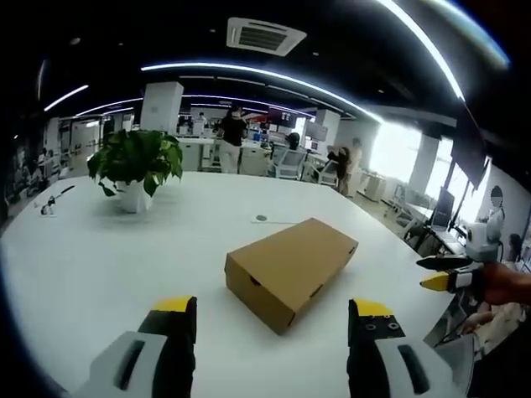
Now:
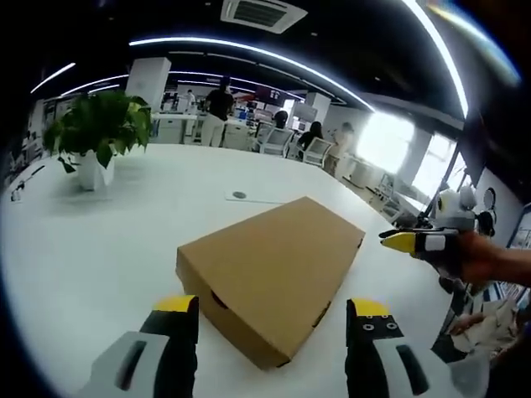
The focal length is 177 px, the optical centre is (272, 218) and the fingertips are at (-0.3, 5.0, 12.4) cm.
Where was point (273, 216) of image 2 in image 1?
[287, 234]
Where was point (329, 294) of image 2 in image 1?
[323, 280]
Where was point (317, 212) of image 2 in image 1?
[320, 229]
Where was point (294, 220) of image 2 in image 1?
[302, 236]
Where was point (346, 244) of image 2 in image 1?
[339, 250]
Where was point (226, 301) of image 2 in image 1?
[259, 281]
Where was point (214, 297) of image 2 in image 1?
[251, 280]
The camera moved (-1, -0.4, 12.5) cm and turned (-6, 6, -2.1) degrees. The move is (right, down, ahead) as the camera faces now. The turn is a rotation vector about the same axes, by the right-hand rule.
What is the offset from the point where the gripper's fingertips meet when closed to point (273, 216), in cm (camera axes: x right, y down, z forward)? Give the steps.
Match in image 1: (287, 234)
Lens distortion: small
Without the rotation = (287, 234) rotated by (6, -6, 2.1) degrees = (268, 216)
Disparity in x = 268 - 273 = -5 px, too small to triangulate
Depth by eye ≈ 28.0 cm
Right of the camera ≈ 0.0 cm
Down from the camera ≈ -0.3 cm
From the fingertips = (right, down, depth) - fingertips = (0.0, -0.3, 28.0) - (-0.3, 5.0, 12.4) = (0.3, -5.3, 15.6) cm
If I closed now, would that point be between the fingertips? no
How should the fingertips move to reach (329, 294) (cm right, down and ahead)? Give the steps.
Match in image 1: (323, 280)
Lens distortion: small
Without the rotation = (323, 280) rotated by (6, -6, 2.1) degrees = (300, 260)
Disparity in y = 260 - 294 = -34 px
Pixels from centre = 260 - 218 = 42 px
Depth = (focal length * move down - pixels from centre * move ahead) / disparity = (177 * (-0.4) - 42 * 12.5) / (-34) = (-70.8 - 525) / (-34) = -595.8 / (-34) = 17.5 cm
Right of the camera ≈ 6.2 cm
Down from the camera ≈ 8.4 cm
From the fingertips = (right, down, depth) - fingertips = (6.2, 8.4, 17.5) - (-0.3, 5.0, 12.4) = (6.5, 3.4, 5.1) cm
If I closed now, would that point be between the fingertips? no
